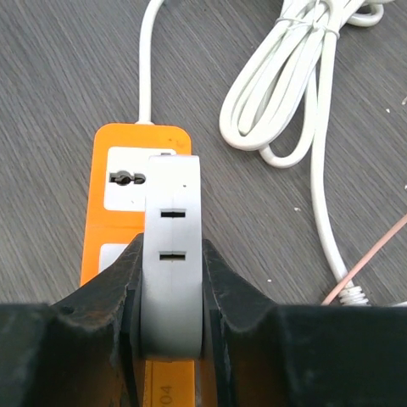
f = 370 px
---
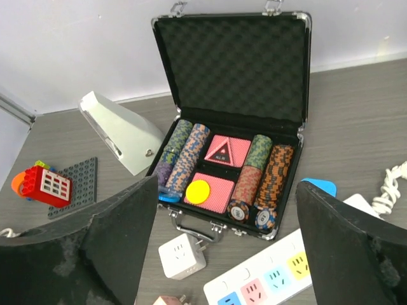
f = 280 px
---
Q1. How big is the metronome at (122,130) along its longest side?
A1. It's about 194 millimeters long.

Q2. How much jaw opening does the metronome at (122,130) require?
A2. Maybe 91 millimeters.

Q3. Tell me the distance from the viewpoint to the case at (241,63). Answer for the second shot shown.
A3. Approximately 506 millimeters.

